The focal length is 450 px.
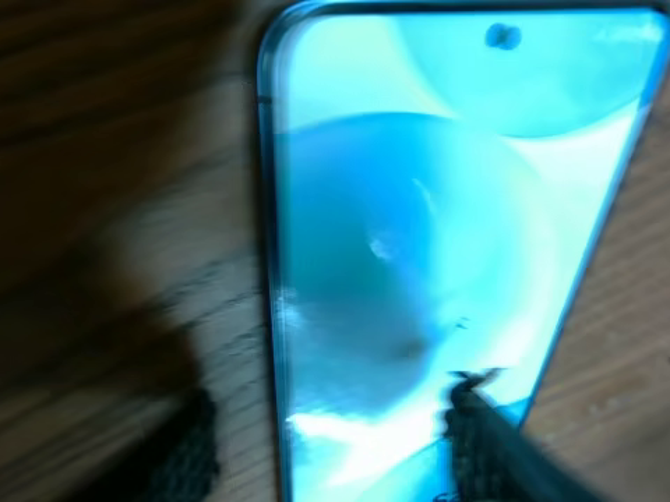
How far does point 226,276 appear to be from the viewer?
82 millimetres

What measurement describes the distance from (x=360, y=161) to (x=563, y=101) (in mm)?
36

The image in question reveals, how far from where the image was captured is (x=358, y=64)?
0.061 m

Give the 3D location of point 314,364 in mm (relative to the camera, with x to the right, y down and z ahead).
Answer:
(-4, 23, 91)

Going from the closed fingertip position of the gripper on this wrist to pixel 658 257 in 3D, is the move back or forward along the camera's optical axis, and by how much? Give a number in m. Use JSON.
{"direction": "forward", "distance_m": 0.035}

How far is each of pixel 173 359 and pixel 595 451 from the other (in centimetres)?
18.4

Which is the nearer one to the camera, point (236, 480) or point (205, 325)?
point (205, 325)

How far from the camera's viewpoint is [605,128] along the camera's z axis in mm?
83

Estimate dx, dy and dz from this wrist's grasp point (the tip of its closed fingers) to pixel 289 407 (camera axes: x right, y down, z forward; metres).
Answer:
(-0.005, 0.000, 0.001)

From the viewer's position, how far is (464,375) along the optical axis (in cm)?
10.8

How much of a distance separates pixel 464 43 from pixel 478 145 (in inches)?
0.65

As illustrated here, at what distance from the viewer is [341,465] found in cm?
11.4

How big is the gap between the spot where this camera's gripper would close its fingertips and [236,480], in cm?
3.8

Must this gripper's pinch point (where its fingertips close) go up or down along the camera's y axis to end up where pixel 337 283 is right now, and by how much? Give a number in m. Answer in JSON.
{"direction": "up", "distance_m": 0.028}

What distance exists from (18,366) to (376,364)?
0.218ft

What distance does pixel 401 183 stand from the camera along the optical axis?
7.3 cm

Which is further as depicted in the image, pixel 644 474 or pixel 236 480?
pixel 644 474

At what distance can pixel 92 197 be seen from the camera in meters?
0.066

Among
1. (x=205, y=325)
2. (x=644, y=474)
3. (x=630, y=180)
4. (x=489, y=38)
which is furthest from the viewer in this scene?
(x=644, y=474)

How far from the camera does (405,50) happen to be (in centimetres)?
6.2

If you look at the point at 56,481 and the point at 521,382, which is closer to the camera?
the point at 56,481

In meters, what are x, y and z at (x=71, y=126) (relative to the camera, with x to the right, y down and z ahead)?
(-0.036, -0.017, 0.060)

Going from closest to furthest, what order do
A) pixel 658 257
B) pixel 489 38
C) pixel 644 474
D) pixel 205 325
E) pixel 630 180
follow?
pixel 489 38 < pixel 205 325 < pixel 630 180 < pixel 658 257 < pixel 644 474

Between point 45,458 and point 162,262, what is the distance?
0.050 metres

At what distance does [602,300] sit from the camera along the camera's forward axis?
0.431 feet

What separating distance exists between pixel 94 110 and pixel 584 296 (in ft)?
0.411

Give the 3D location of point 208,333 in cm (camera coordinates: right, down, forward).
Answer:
(-2.5, 1.6, 8.7)
